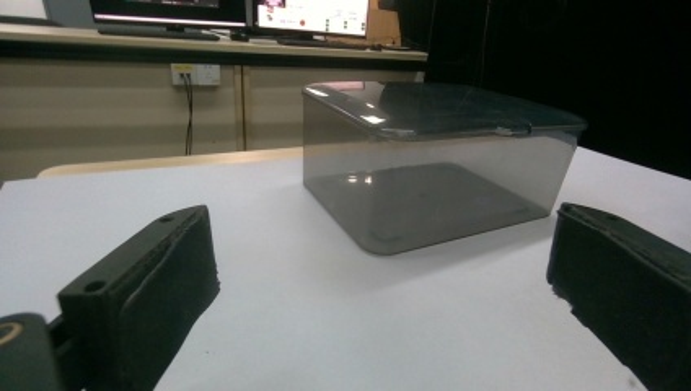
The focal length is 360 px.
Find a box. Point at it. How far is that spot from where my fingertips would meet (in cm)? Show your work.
Where the fingertips would meet: pixel (376, 219), depth ~ 11.4 cm
Box: pixel (437, 160), depth ~ 25.5 cm
Ahead = object depth - fingertip depth = 25.5 - 11.4 = 14.1 cm
Right of the fingertips ~ 5.6 cm
Down from the fingertips ~ -3.3 cm
Distance = sqrt(ahead**2 + right**2 + down**2) = sqrt(14.1**2 + 5.6**2 + (-3.3)**2) = 15.5 cm
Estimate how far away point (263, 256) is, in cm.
26.4
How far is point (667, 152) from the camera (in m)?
1.02
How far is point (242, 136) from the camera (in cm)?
153.6
